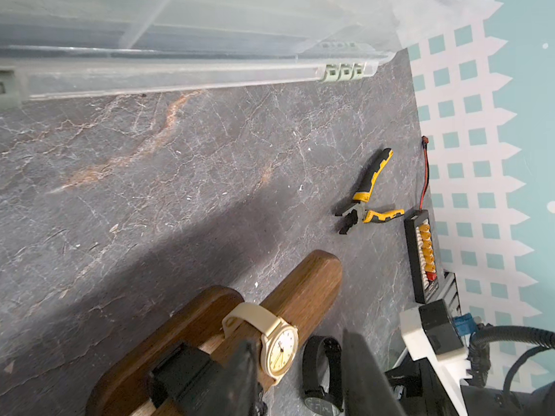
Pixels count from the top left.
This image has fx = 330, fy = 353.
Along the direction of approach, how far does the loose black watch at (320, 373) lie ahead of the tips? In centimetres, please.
16.4 cm.

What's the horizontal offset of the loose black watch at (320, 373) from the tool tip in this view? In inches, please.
0.9 in right.

